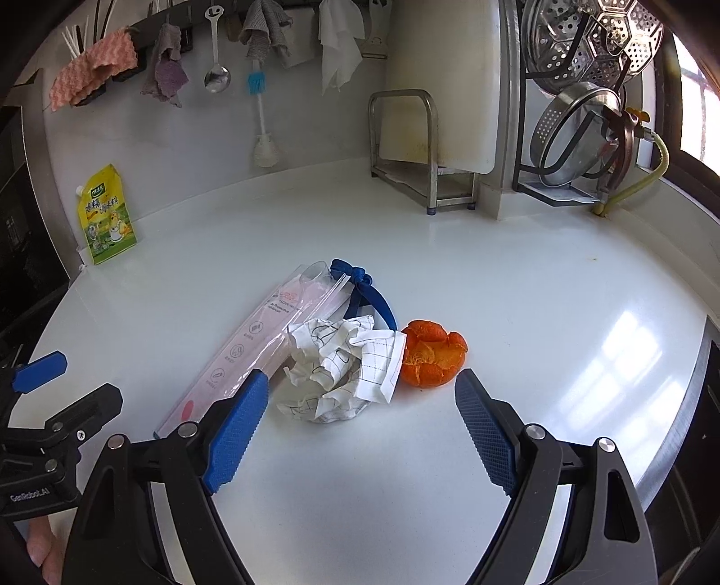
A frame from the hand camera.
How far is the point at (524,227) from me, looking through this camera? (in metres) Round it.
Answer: About 0.32m.
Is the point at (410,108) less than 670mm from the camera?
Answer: Yes.
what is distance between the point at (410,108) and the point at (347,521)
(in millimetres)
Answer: About 436mm.
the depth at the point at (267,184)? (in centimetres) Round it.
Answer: About 45cm.
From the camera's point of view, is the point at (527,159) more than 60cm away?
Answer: No.
